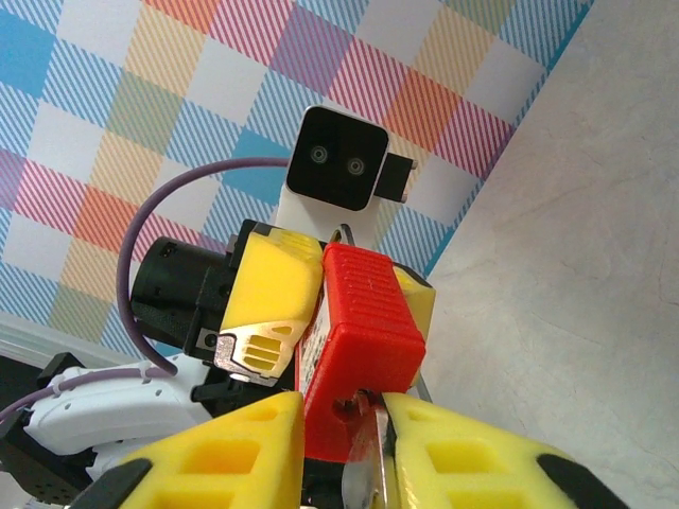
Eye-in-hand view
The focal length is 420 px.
depth reading for the spot at (x=428, y=101) ... 23.2 inches.
closer: the spot at (x=219, y=68) or the spot at (x=564, y=223) ... The spot at (x=564, y=223).
distant one of the spot at (x=613, y=425), the spot at (x=87, y=362) ... The spot at (x=87, y=362).
estimated depth of the spot at (x=648, y=383) ... 10.5 inches.
the spot at (x=274, y=243) depth estimate ... 5.2 inches.
true distance the spot at (x=648, y=383) to the spot at (x=274, y=243) ... 10.8 inches.
line length the spot at (x=87, y=362) to the spot at (x=564, y=223) ... 28.6 inches.
